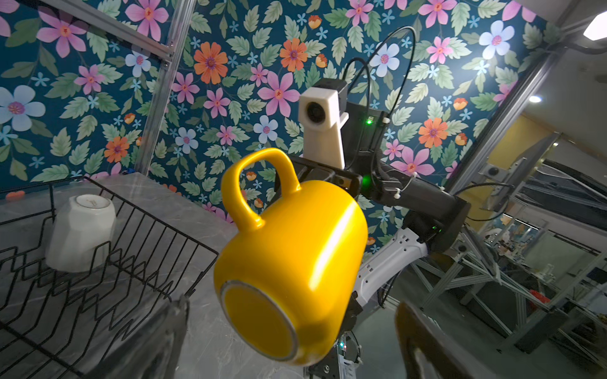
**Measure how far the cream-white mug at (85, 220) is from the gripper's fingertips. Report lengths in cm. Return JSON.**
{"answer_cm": 42}

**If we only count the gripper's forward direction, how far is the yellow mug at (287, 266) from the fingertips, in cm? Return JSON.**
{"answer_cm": 2}

